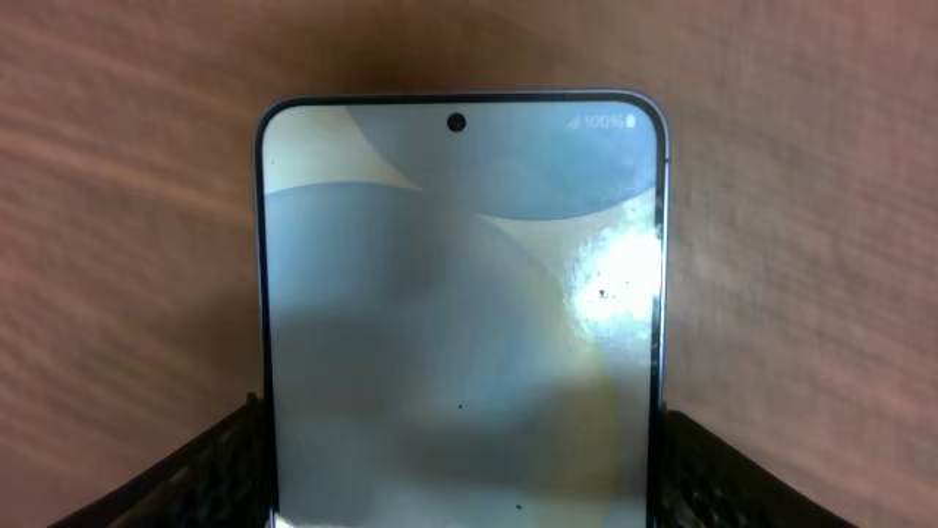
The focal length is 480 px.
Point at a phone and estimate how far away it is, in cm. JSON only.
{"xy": [463, 210], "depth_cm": 7.9}
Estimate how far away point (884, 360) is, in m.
0.096
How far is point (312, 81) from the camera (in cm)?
9.6
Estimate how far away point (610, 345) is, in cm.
8.1
